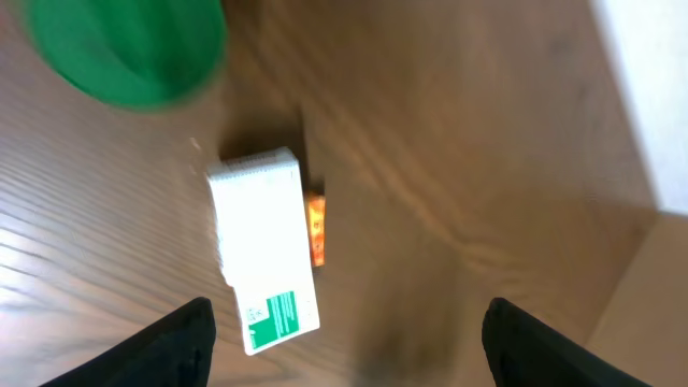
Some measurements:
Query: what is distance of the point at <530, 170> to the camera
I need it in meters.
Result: 0.422 meters.
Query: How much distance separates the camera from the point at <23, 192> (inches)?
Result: 7.4 inches.
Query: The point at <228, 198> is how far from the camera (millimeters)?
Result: 201 millimeters.
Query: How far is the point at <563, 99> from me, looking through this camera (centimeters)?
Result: 41.9 centimeters.
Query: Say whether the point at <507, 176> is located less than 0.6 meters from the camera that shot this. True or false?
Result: True.
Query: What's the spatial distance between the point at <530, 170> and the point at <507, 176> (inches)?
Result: 1.7 inches.
